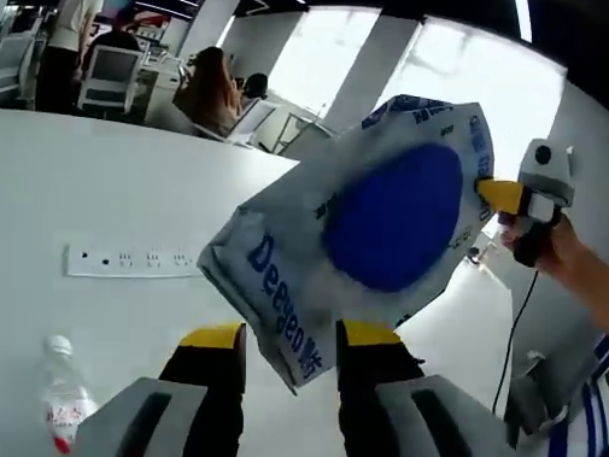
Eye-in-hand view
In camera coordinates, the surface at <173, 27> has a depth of 382.7 cm.
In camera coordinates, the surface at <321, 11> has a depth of 306.2 cm.
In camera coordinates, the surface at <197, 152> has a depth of 69.2 cm.
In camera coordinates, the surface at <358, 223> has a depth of 12.8 cm.
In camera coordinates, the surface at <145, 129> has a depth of 65.2 cm.
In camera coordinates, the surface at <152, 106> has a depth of 217.9 cm.
